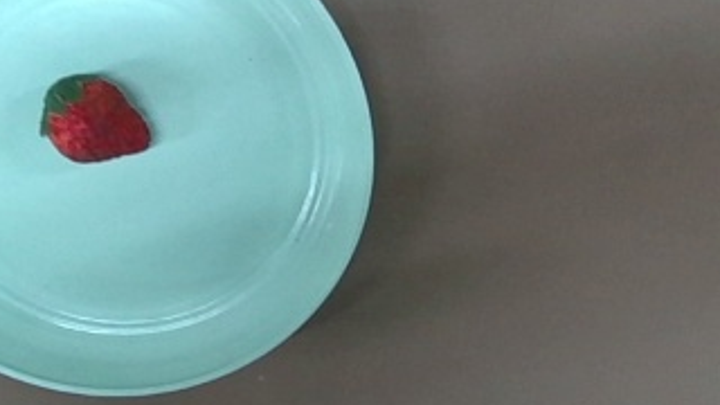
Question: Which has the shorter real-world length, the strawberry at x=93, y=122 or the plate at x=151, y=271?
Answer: strawberry

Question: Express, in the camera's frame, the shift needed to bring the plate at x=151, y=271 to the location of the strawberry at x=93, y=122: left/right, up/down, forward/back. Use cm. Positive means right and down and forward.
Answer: (-0.9, -5.6, -4.8)

